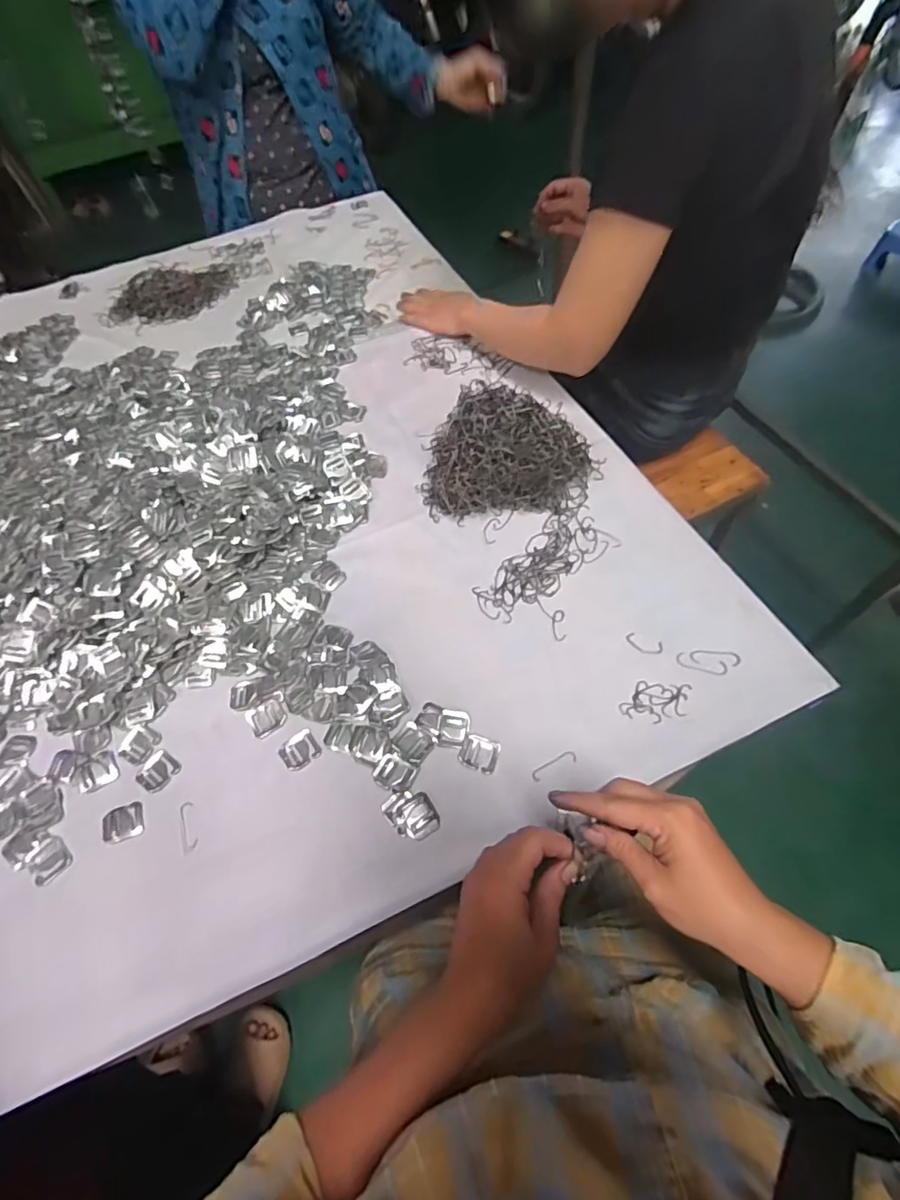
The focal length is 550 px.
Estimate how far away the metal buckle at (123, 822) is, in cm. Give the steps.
Endpoints: (101, 823), (144, 823)
Real size ≈ 3.9 cm
Size in the image = 144 - 101 = 43 px
Distance = focal length · real size / size in the image = 550 · 3.9 / 43 = 49.9 cm
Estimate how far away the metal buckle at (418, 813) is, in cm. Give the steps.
Endpoints: (420, 792), (420, 840)
Real size ≈ 4.3 cm
Size in the image = 840 - 792 = 48 px
Distance = focal length · real size / size in the image = 550 · 4.3 / 48 = 49.3 cm
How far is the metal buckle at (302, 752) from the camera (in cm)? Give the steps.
Endpoints: (282, 761), (316, 740)
Real size ≈ 3.8 cm
Size in the image = √((316 - 282)² + (761 - 740)²) = 40 px
Distance = focal length · real size / size in the image = 550 · 3.8 / 40 = 52.2 cm
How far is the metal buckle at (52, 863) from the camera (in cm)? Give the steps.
Endpoints: (64, 842), (31, 876)
Real size ≈ 4.2 cm
Size in the image = √((64 - 31)² + (876 - 842)²) = 47 px
Distance = focal length · real size / size in the image = 550 · 4.2 / 47 = 49.1 cm
